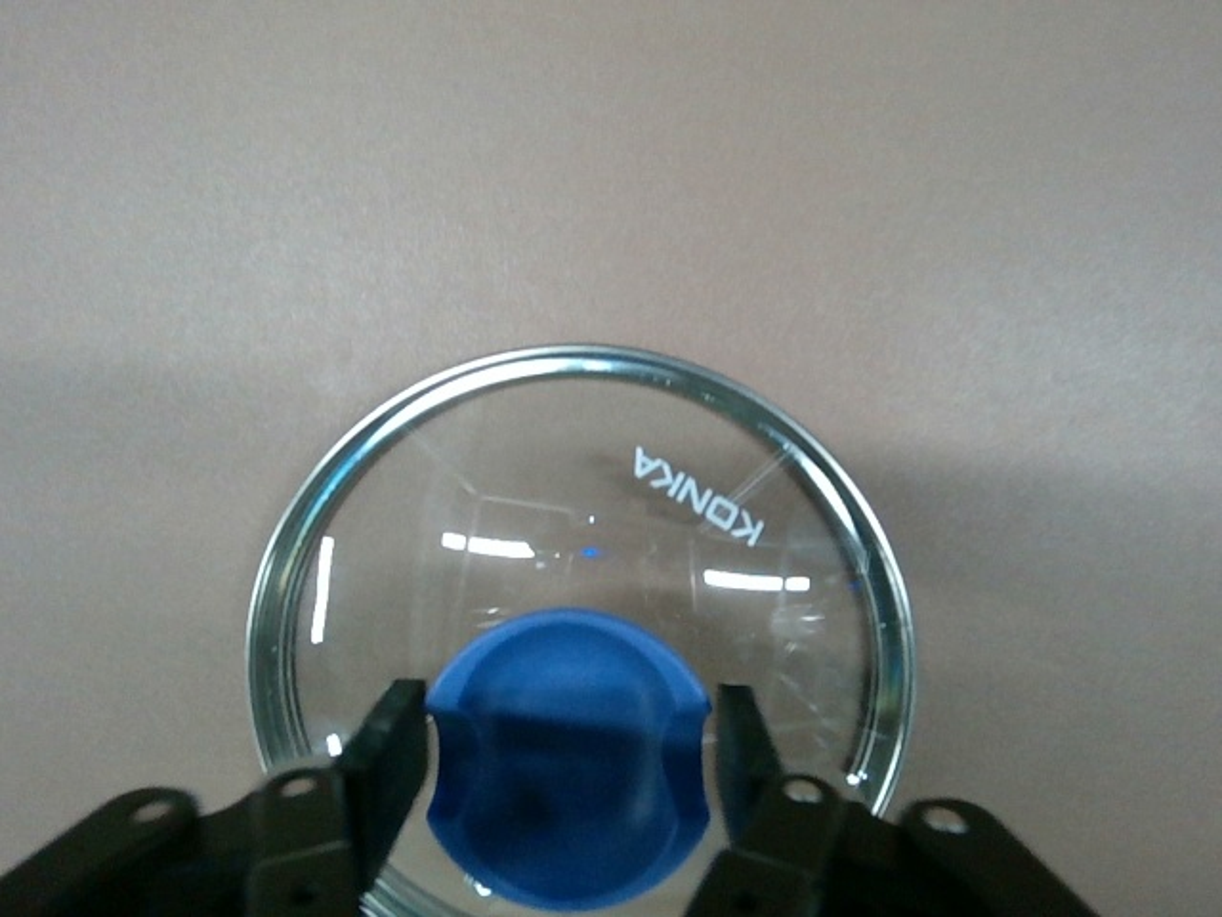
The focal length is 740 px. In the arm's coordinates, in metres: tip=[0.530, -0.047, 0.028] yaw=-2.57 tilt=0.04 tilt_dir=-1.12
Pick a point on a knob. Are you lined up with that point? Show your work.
Knob: pixel (568, 776)
Spot straight below the gripper: (570, 746)
Error right in the picture ≈ 0.001 m
Error up in the picture ≈ 0.001 m
Picture right, in the arm's axes = (cos(yaw), sin(yaw)) = (cos(-2.57), sin(-2.57)) = (-0.841, -0.541)
Picture up, in the arm's axes = (-sin(yaw), cos(yaw)) = (0.541, -0.841)
Move = error right * picture right + error up * picture up = 0.001 * (-0.841, -0.541) + 0.001 * (0.541, -0.841) = (0.000, -0.001) m
Goal = tip + move = (0.530, -0.047) + (0.000, -0.001) = (0.530, -0.048) m
Length of the move = sqrt(0.000^2 + (-0.001)^2) = 0.001 m
Lined up (within 0.02 m)? 0.001 < 0.02, so yes
